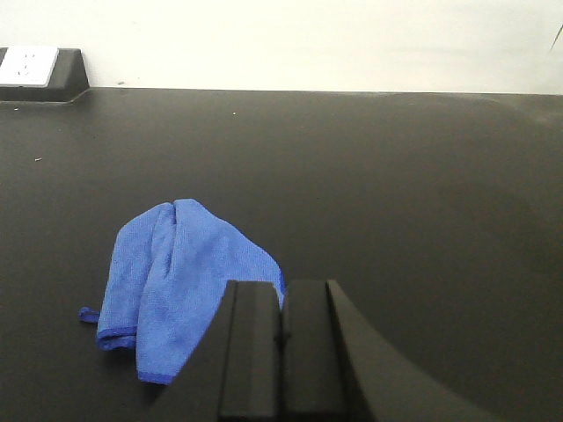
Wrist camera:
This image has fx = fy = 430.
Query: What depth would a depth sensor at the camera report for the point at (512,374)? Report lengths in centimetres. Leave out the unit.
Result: 29.3
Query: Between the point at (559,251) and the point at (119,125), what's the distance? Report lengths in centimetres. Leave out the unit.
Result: 59.1
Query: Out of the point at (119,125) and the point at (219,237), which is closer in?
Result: point at (219,237)
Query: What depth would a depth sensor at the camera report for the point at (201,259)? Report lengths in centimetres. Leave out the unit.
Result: 32.6
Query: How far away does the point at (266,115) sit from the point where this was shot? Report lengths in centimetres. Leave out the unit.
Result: 71.5
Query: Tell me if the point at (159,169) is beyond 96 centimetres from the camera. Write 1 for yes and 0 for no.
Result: 0
